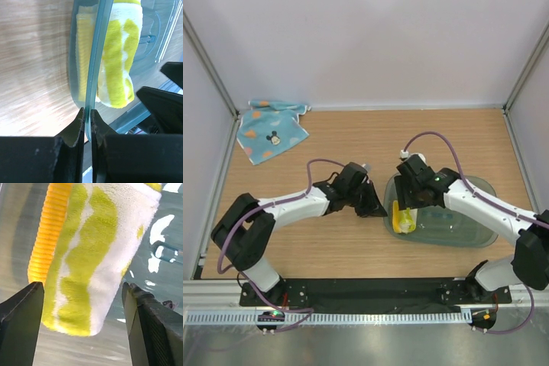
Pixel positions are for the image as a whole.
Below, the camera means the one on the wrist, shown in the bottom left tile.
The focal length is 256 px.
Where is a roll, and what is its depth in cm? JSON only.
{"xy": [92, 245], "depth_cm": 16.3}
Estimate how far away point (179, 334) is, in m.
0.076
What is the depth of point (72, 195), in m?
0.165
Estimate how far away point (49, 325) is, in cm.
17.3
